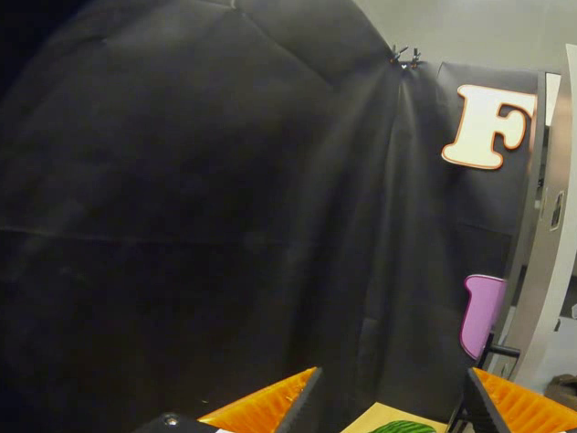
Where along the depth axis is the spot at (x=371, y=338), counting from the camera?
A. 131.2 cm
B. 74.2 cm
B
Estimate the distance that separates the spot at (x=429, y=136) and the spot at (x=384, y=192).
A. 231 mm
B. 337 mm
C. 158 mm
A
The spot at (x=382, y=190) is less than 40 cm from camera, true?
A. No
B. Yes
A
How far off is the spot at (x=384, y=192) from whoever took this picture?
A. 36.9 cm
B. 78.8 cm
B
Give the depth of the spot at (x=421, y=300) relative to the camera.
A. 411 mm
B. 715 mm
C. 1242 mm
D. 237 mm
B
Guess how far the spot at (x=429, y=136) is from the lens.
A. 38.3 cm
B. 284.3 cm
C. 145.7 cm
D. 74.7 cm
D
